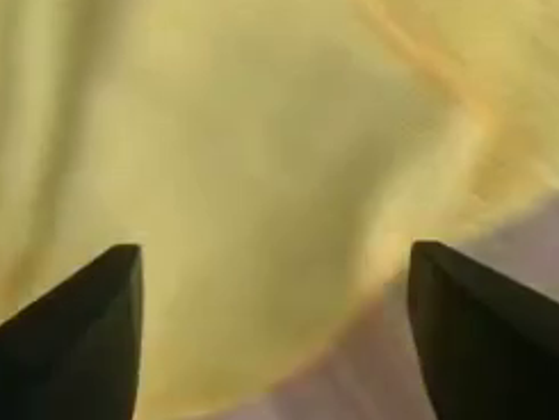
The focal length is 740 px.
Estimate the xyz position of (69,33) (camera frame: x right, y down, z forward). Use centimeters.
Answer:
(-6.2, -5.3, 21.2)

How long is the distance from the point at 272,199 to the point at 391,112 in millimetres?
41

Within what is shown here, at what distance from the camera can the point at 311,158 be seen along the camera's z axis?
0.208 meters

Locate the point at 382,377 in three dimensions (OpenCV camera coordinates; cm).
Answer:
(2.7, 4.4, 20.4)

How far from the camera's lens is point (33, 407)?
0.200ft

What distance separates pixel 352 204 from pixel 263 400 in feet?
0.191

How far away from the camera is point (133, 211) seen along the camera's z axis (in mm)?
208

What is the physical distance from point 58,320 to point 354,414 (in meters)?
0.140

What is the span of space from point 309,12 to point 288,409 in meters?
0.110

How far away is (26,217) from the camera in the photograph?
0.209 m

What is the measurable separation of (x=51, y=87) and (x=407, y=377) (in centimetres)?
12.9

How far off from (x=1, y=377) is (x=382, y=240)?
0.493 ft

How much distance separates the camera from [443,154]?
8.16 inches

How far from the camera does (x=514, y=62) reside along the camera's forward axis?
0.685 ft

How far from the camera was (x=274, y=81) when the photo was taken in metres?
0.210

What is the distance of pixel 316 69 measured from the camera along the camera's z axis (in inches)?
8.26

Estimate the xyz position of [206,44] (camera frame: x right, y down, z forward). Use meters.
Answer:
(-0.021, -0.048, 0.211)

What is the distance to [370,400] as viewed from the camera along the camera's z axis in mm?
203
